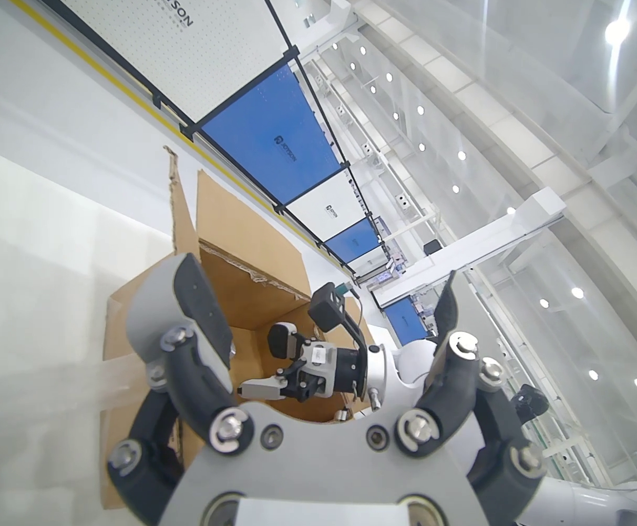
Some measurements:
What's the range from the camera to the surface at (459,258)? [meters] 5.623 m
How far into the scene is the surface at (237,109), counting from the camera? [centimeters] 217.4 cm
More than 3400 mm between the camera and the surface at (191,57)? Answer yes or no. No
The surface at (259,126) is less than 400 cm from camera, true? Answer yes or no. Yes
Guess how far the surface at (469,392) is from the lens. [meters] 0.069 m
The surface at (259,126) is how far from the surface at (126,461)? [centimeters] 272.5 cm
